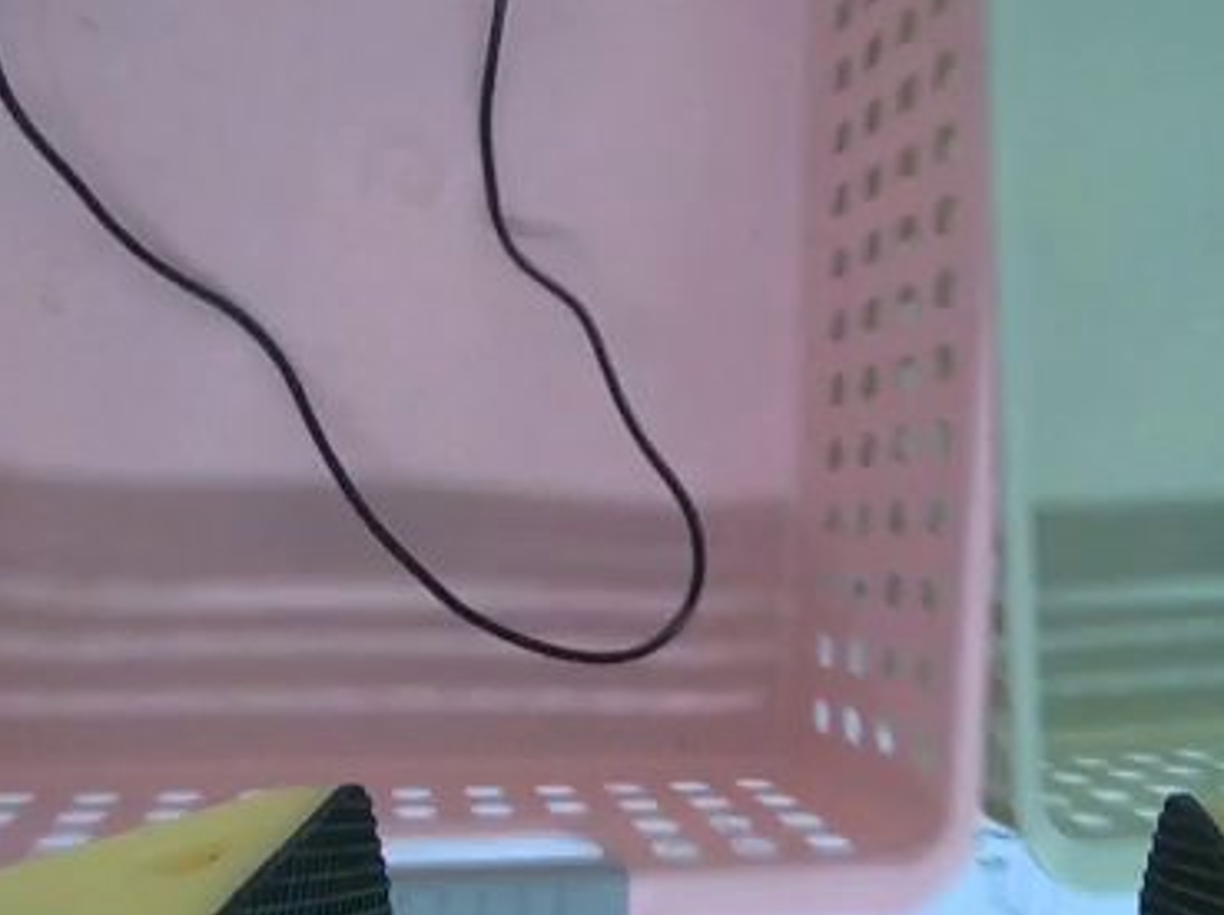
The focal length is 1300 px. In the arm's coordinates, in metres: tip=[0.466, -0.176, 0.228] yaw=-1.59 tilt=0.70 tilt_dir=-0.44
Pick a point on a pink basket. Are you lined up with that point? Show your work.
Pink basket: pixel (44, 585)
Where the gripper would land if lowered straight down: (474, 697)
Error right in the image ≈ -0.088 m
Error up in the image ≈ 0.022 m
Image right, in the arm's axes = (cos(yaw), sin(yaw)) = (cos(-1.59), sin(-1.59)) = (-0.019, -1.000)
Image up, in the arm's axes = (-sin(yaw), cos(yaw)) = (1.000, -0.019)
Move = error right × image right + error up × image up = -0.088 × (-0.019, -1.000) + 0.022 × (1.000, -0.019) = (0.024, 0.088) m
Target = tip + move = (0.466, -0.176) + (0.024, 0.088) = (0.490, -0.088) m
Length of the move = √(0.024² + 0.088²) = 0.091 m
Lined up (within 0.02 m)? 0.091 ≥ 0.02, so no
